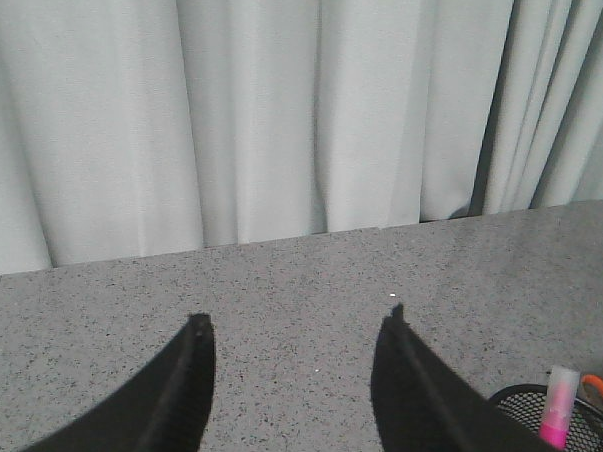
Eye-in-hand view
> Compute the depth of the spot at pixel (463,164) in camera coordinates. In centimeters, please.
67.2 cm.
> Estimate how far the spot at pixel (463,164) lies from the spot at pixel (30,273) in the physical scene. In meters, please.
0.539 m.
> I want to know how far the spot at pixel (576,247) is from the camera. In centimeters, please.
62.8 cm.
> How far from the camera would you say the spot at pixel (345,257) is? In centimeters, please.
57.2 cm.
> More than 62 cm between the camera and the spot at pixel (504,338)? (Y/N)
N.
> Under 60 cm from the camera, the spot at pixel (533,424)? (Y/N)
Y.
